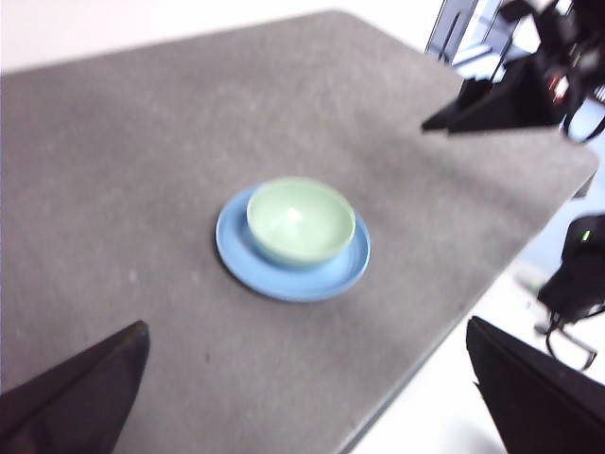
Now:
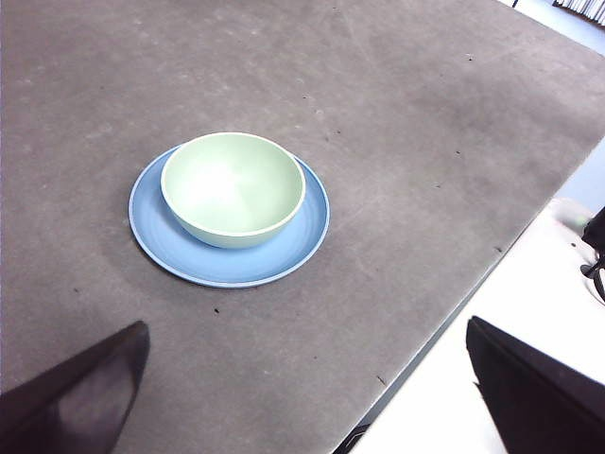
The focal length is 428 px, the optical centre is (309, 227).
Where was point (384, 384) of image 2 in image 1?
[353, 428]
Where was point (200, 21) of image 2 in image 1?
[206, 96]
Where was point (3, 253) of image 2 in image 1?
[23, 302]
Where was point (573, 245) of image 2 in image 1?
[529, 305]
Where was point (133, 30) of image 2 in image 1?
[146, 103]
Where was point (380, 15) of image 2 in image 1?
[365, 92]
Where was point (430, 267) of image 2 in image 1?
[399, 322]
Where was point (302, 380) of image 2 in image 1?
[280, 424]
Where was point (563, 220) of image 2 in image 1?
[522, 282]
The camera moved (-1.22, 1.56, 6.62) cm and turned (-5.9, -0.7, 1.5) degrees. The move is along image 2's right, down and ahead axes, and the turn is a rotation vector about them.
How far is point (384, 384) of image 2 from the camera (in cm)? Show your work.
In image 1: (353, 428)
Lens distortion: small
With the camera's turn undone = (353, 428) rotated by (5.9, 0.7, -1.5) degrees = (361, 376)
Parallax in x = 361 - 384 = -23 px
Pixels from centre = 361 - 309 = 52 px
Depth = (focal length * move right - pixels from centre * move ahead) / parallax = (428 * (-1.22) - 52 * 6.62) / (-23) = (-522.16 - 344.24) / (-23) = -866.4 / (-23) = 37.7 cm
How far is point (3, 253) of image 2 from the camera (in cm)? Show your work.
In image 1: (23, 302)
Lens distortion: small
With the camera's turn undone = (23, 302) rotated by (5.9, 0.7, -1.5) degrees = (36, 264)
Parallax in x = 36 - 3 = 33 px
Pixels from centre = 36 - 309 = -273 px
Depth = (focal length * move right - pixels from centre * move ahead) / parallax = (428 * (-1.22) - (-273) * 6.62) / 33 = (-522.16 - (-1807.26)) / 33 = 1285.1 / 33 = 38.9 cm
